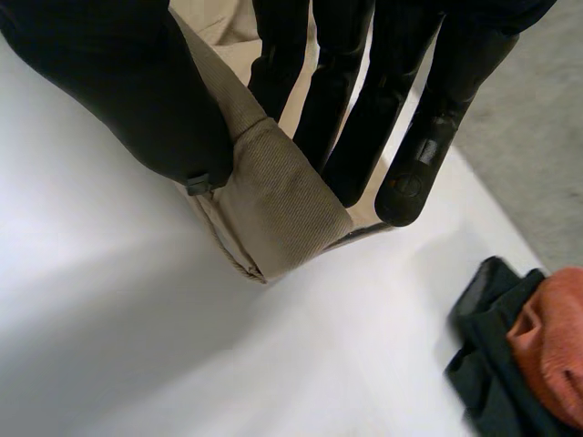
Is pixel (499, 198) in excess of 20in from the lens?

yes

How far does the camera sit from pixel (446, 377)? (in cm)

33.8cm

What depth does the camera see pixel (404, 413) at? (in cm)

28.8cm

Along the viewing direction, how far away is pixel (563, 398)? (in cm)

28.4cm

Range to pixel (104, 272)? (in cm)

21.0cm

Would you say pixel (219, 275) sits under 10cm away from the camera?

no

